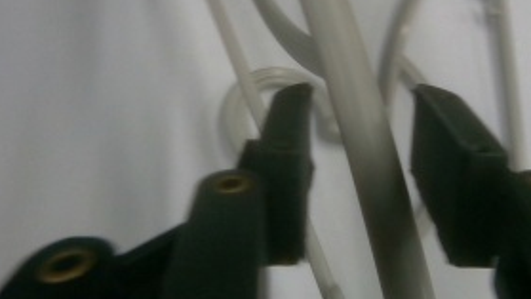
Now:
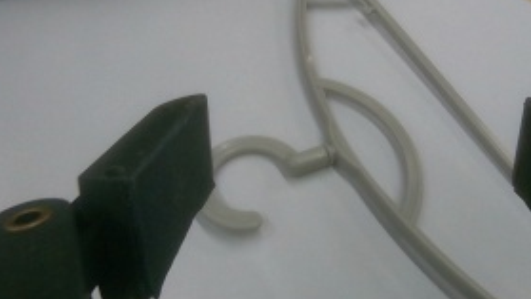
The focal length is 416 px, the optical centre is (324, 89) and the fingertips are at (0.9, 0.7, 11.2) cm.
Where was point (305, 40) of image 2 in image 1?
[411, 7]
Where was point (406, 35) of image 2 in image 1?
[512, 58]
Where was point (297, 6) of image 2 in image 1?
out of view
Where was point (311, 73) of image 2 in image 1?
[397, 45]
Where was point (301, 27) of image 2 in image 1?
out of view
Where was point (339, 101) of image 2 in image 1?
[406, 88]
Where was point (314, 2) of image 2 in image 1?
out of view
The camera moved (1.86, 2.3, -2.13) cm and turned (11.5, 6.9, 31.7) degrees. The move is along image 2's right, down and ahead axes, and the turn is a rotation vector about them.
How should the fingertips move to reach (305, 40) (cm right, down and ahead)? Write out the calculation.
Match in image 1: (411, 7)
Lens distortion: small
With the camera's turn undone = (411, 7) rotated by (-11.5, -6.9, -31.7) degrees = (329, 69)
Disparity in y = 69 - 40 = 29 px
Pixels from centre = 69 - 89 = -20 px
Depth = (focal length * move down - pixels from centre * move ahead) / disparity = (416 * 2.3 - (-20) * (-2.13)) / 29 = (956.8 - 42.6) / 29 = 914.2 / 29 = 31.5 cm
Right of the camera = (x - centre x) * depth / focal length = (305 - 324) * 31.5 / 416 = -1.4 cm
Down from the camera = (y - centre y) * depth / focal length = (40 - 89) * 31.5 / 416 = -3.7 cm
From the fingertips = (right, down, depth) - fingertips = (-1.4, -3.7, 31.5) - (0.9, 0.7, 11.2) = (-2.3, -4.4, 20.3) cm
Between the fingers? no
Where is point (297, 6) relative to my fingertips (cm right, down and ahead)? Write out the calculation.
Match in image 1: out of view, so can't triangulate
Estimated depth: about 34.9 cm
Right of the camera = (x - centre x) * depth / focal length = (297 - 324) * 34.9 / 416 = -2.3 cm
Down from the camera = (y - centre y) * depth / focal length = (6 - 89) * 34.9 / 416 = -7.0 cm
From the fingertips = (right, down, depth) - fingertips = (-2.3, -7.0, 34.9) - (0.9, 0.7, 11.2) = (-3.2, -7.7, 23.7) cm
Between the fingers? no
